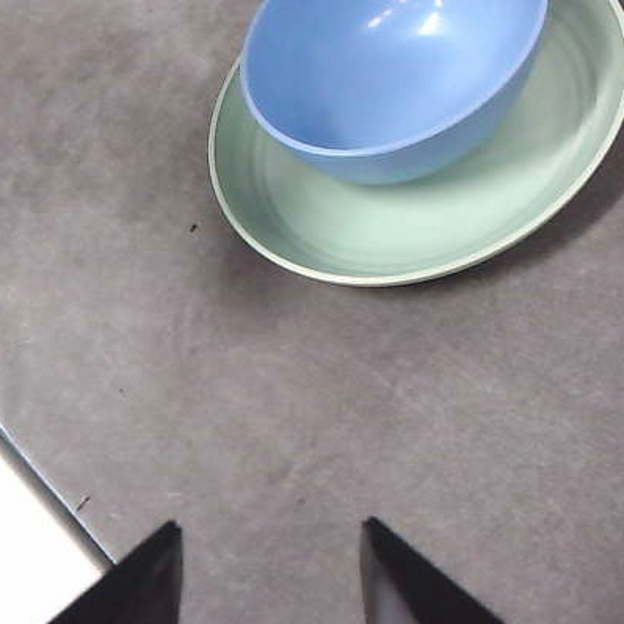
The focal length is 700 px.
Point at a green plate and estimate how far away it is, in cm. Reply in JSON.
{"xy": [326, 228], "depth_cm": 35.3}
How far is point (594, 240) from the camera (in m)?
0.303
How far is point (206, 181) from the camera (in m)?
0.398
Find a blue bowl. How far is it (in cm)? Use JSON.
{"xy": [378, 90], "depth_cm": 36.5}
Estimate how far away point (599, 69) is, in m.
0.314
